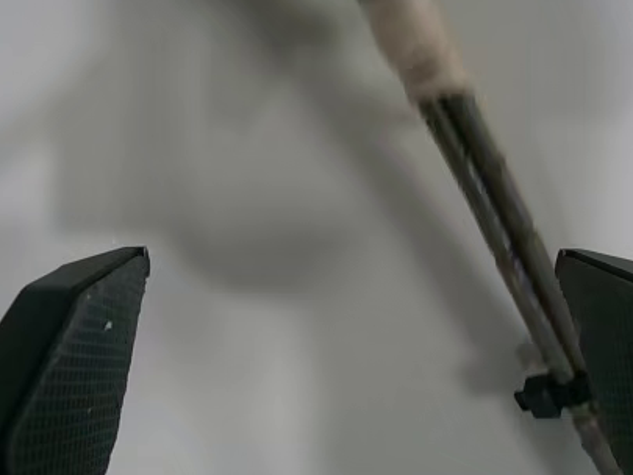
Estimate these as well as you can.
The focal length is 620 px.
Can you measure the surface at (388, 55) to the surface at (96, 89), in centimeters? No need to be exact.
It's about 6 centimeters.
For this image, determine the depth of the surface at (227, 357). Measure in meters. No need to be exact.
Roughly 0.14 meters from the viewpoint.
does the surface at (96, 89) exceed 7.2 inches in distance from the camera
No.
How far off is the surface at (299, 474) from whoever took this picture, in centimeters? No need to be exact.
Looks like 14 centimeters.
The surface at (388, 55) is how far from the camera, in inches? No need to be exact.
Depth: 5 inches.
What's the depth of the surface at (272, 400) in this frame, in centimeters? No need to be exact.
14 centimeters, roughly.
